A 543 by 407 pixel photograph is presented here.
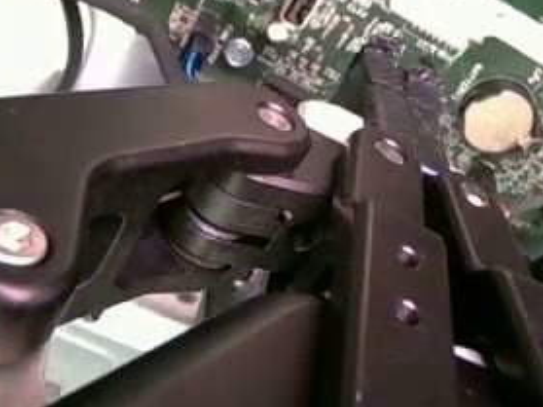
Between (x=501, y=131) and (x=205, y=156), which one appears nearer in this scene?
(x=205, y=156)

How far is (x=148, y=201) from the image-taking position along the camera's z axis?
0.101 meters

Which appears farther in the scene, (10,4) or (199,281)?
(10,4)

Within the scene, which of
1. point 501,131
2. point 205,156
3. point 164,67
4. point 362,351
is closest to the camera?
point 362,351

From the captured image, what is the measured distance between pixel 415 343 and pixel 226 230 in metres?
0.039

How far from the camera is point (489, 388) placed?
9.0cm

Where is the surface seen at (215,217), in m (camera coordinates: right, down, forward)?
(-0.008, 0.002, 0.109)

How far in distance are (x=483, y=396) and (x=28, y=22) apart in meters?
0.183

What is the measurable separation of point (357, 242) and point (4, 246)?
4.0cm

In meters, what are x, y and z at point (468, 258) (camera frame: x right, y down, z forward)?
(0.027, 0.008, 0.107)

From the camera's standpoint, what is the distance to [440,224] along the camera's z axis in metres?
0.117

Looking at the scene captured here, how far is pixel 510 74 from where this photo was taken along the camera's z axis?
0.206 metres

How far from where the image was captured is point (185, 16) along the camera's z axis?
0.206 meters

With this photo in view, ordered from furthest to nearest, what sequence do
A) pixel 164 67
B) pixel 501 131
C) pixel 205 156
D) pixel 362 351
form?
pixel 501 131, pixel 164 67, pixel 205 156, pixel 362 351

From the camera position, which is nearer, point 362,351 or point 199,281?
point 362,351

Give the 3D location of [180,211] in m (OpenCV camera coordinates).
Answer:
(-0.013, 0.001, 0.110)

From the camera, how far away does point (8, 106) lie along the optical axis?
89mm

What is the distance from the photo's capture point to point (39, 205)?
0.078 metres

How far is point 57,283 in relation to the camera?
0.072m

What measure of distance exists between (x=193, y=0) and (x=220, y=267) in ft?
0.365

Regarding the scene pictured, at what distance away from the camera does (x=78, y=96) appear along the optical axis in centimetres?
9.7

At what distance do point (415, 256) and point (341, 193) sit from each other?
18 millimetres
